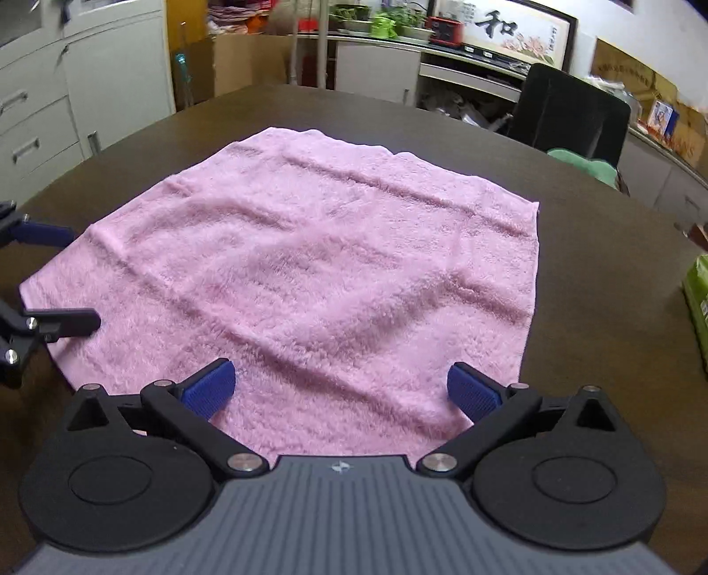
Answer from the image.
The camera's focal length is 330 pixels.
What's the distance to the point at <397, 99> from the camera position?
about 1372 millimetres
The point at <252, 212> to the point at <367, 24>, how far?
about 1609 millimetres
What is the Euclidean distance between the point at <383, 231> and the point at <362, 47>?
about 1502 millimetres
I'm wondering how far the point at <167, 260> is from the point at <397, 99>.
about 1513 millimetres
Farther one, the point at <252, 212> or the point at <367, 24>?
the point at <367, 24>
